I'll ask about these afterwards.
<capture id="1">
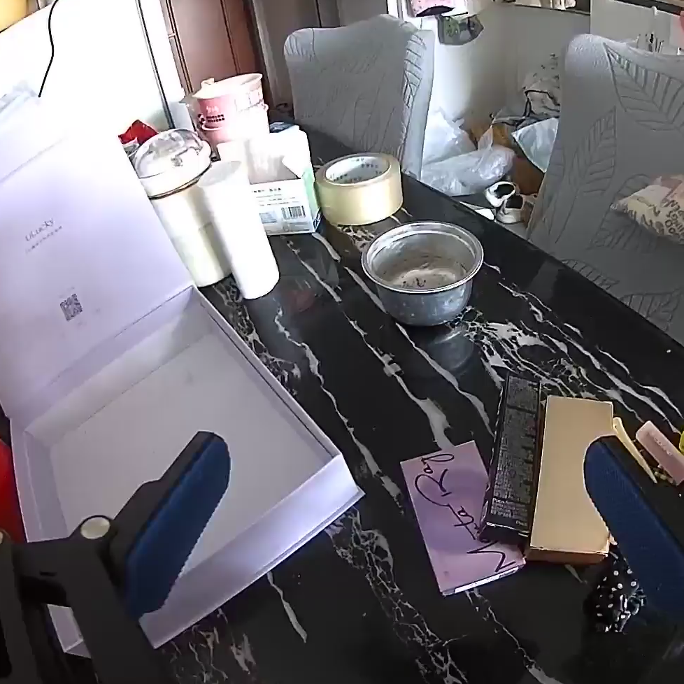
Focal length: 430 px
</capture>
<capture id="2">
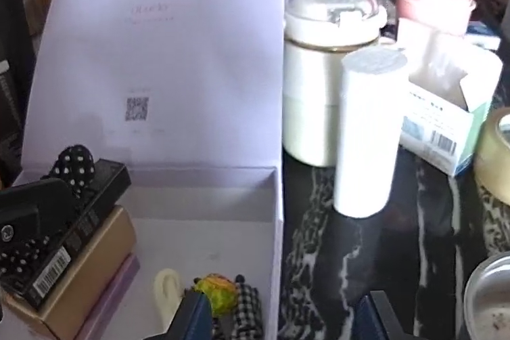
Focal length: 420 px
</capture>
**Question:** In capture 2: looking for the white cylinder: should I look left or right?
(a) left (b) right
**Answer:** b

